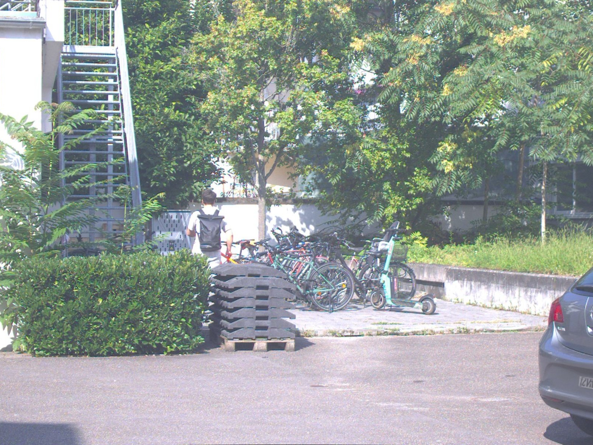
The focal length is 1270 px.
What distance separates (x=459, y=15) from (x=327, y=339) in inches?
316

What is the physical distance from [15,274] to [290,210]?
43.7 feet

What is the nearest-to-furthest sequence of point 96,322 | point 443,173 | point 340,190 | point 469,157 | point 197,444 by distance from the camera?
1. point 197,444
2. point 96,322
3. point 469,157
4. point 443,173
5. point 340,190

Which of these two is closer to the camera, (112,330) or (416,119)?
(112,330)

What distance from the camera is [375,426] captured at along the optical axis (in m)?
9.47

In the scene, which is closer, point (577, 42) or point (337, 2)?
point (577, 42)

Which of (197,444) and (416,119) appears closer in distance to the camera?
(197,444)

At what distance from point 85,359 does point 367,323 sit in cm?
496

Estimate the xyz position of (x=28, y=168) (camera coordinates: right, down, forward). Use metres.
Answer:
(-3.25, -0.66, 15.41)

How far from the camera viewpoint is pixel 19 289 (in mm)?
15359

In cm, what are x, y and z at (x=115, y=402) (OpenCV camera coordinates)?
(-148, 146, 1033)

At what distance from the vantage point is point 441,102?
22769mm

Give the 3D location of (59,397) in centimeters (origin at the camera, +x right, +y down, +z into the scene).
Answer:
(-196, 143, 1048)

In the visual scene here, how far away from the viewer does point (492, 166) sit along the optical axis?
79.8 feet

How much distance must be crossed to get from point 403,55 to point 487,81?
2.87 m

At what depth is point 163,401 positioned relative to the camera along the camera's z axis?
1044 cm

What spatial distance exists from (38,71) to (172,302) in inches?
142

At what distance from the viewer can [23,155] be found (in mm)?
15424

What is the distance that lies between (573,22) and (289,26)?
189 inches

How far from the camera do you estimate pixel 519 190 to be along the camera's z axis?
81.2ft

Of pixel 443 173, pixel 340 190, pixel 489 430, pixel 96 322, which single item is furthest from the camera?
pixel 340 190

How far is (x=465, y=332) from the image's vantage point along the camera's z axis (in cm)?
1663

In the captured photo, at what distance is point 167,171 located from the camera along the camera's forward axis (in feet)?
85.4
